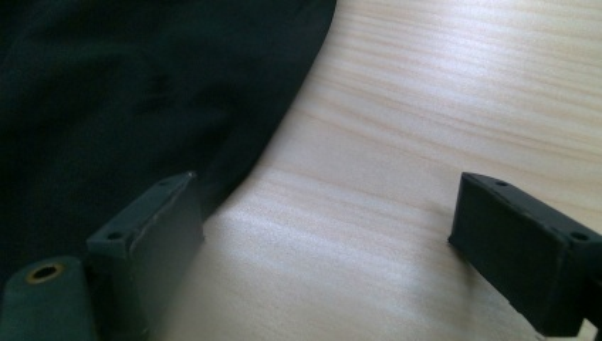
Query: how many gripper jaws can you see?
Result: there are two gripper jaws in view.
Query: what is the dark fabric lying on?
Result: a light wooden surface
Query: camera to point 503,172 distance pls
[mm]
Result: 126
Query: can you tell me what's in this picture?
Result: a piece of dark fabric lies on a pale wood-grain surface, with the two dark jaws of a gripper at the bottom left and right.
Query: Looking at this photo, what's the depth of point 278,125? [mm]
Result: 131
